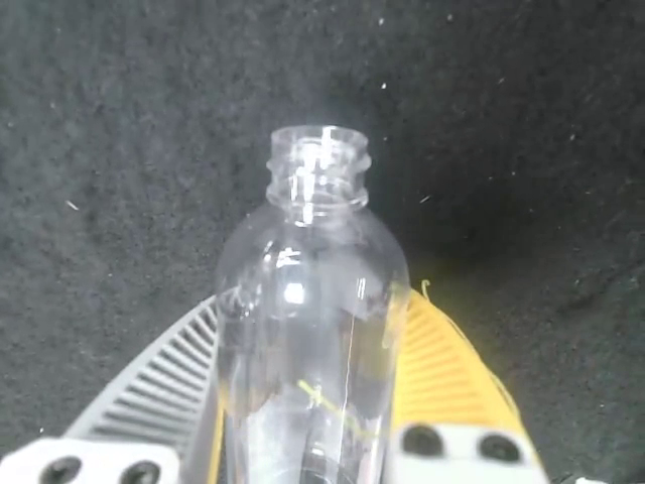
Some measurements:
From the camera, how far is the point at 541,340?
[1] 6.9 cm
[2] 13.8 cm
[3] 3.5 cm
[2]
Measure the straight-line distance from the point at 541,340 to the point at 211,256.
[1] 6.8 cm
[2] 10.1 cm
[2]
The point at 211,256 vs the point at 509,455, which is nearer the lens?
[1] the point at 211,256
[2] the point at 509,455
[2]
